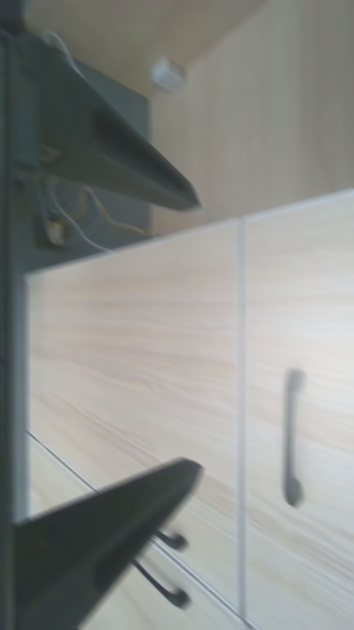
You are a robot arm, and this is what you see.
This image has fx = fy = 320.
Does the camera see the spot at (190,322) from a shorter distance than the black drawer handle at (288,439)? no
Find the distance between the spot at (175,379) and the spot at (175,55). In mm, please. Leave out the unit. 1079
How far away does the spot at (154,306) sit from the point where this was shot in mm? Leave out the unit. 522
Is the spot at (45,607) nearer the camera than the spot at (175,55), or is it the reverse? spot at (45,607)
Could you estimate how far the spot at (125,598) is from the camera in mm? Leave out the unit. 577
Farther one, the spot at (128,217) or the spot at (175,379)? spot at (128,217)
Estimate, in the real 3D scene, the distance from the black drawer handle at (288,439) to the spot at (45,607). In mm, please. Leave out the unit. 308
